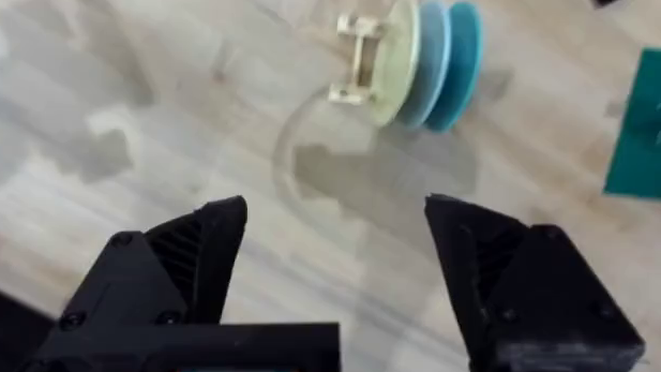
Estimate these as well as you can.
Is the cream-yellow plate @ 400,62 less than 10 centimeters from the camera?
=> No.
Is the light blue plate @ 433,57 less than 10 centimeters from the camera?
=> No.
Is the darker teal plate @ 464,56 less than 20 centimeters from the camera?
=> No.
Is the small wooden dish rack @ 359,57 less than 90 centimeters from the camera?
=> Yes.
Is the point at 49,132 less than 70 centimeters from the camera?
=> Yes.
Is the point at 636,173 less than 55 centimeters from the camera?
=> Yes.
